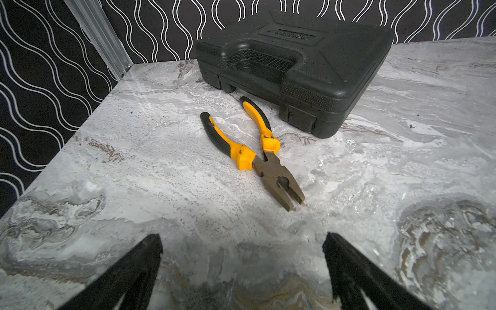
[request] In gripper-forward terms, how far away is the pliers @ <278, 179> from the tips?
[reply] The pliers @ <278, 179>: 70 mm.
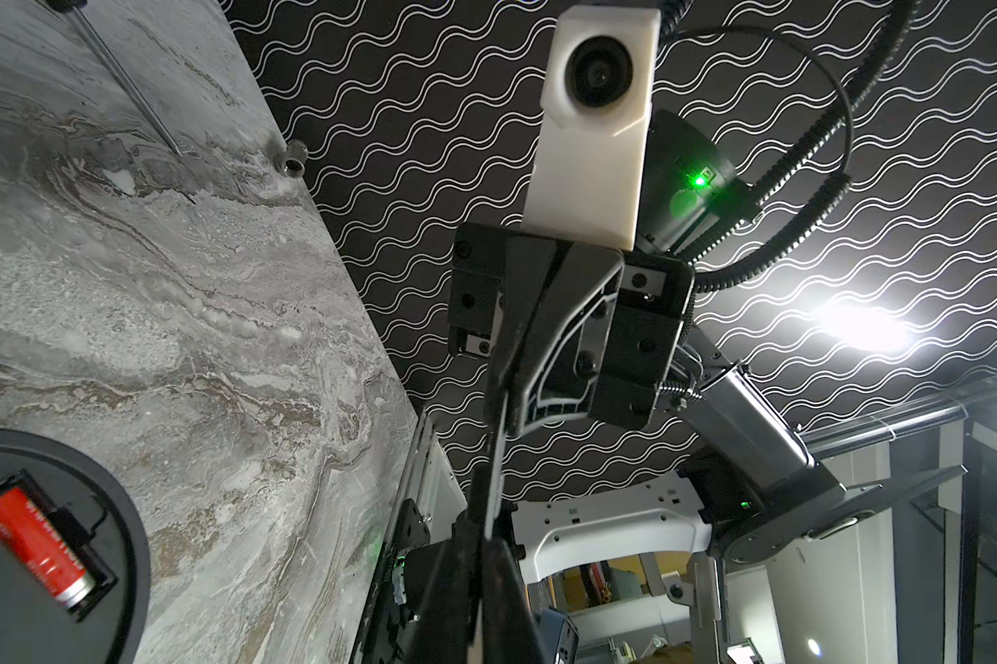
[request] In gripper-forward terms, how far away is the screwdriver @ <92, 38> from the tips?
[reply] The screwdriver @ <92, 38>: 296 mm.
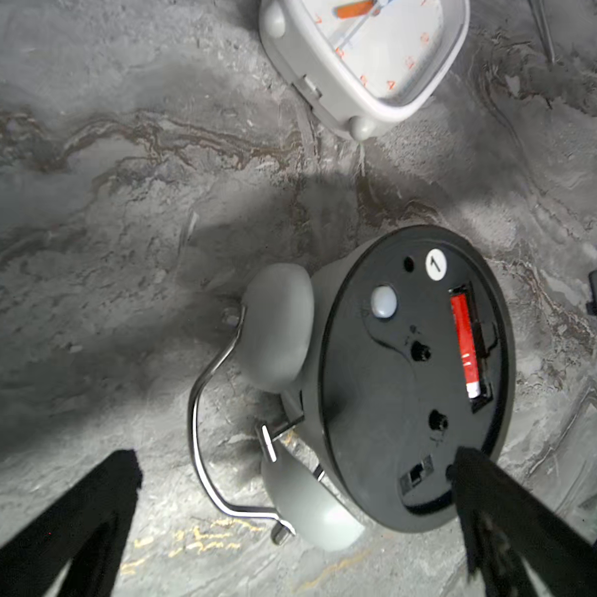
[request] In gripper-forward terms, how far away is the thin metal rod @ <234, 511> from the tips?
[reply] The thin metal rod @ <234, 511>: 25 mm.
